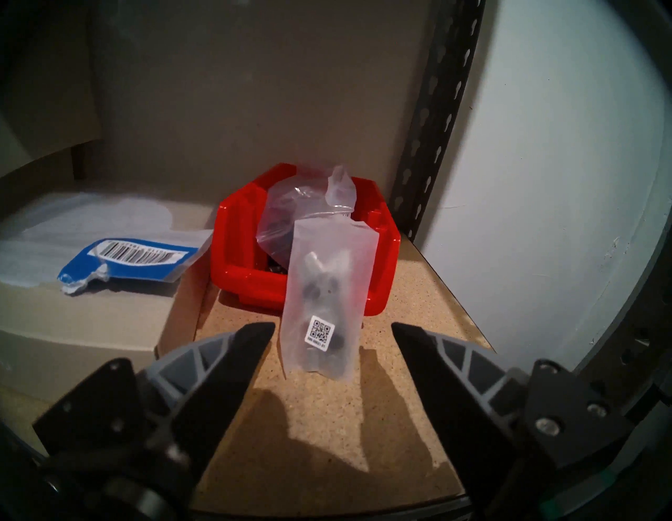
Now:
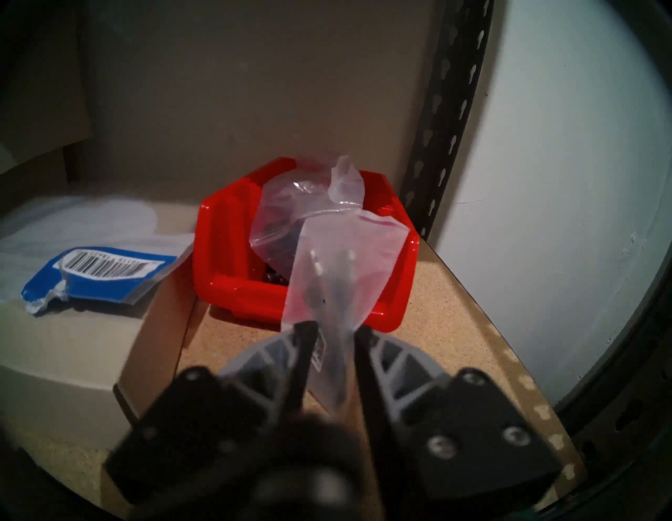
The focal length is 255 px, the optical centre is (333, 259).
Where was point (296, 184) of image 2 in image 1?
[297, 189]
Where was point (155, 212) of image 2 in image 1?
[169, 210]
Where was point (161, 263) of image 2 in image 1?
[186, 253]
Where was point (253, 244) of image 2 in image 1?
[259, 240]
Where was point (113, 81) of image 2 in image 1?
[122, 85]
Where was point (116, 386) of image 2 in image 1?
[156, 347]
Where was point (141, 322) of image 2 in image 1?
[172, 300]
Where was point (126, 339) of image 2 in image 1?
[161, 313]
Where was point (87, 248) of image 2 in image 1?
[116, 239]
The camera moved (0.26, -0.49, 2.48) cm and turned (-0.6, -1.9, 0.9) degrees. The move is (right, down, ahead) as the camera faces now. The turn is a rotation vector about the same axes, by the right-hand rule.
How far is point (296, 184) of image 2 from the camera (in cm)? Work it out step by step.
In image 1: (297, 189)
Lens distortion: small
Corrected for the turn = (297, 189) rotated by (0.6, 1.9, -0.9) degrees = (304, 187)
Shift in x = 304 − 296 = 8 px, too small to triangulate
Depth by eye ≈ 15.5 cm
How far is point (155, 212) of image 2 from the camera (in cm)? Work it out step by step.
In image 1: (169, 210)
Lens distortion: too large to triangulate
Depth by eye ≈ 16.3 cm
